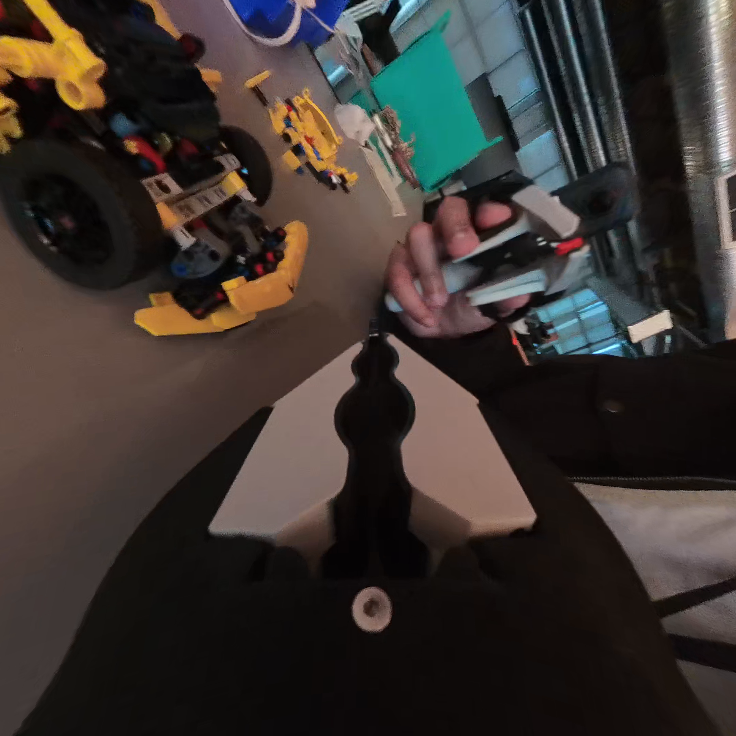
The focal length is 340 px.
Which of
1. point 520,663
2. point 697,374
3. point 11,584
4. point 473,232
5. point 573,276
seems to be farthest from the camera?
point 697,374

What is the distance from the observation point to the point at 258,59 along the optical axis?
36.8 cm

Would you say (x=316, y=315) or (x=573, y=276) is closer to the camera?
(x=573, y=276)

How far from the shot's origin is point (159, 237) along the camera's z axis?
116 millimetres

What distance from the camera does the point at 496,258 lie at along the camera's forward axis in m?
0.246

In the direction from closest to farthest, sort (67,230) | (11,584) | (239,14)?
(11,584) < (67,230) < (239,14)

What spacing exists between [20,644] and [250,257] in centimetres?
14.4

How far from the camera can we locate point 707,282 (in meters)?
3.521

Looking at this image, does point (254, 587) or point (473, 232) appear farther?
point (473, 232)

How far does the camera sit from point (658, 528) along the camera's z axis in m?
0.255

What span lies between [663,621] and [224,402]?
0.307 meters

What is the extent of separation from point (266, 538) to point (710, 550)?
1.095 feet

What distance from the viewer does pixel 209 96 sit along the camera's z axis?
0.507 ft

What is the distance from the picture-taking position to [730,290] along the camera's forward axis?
129.56 inches

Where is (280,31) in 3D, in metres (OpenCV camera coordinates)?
(-0.104, -0.402, 0.418)

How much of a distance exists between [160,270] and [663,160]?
587.7 cm

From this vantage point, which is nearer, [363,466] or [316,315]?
[363,466]

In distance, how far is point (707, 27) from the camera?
7.662ft

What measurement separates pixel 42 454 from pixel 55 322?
0.142 feet

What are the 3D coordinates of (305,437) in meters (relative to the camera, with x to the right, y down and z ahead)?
(-0.015, 0.018, 0.085)

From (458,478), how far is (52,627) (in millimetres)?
106

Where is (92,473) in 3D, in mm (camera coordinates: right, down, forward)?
(-83, 32, 105)

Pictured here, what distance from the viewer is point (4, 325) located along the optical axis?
0.338 feet
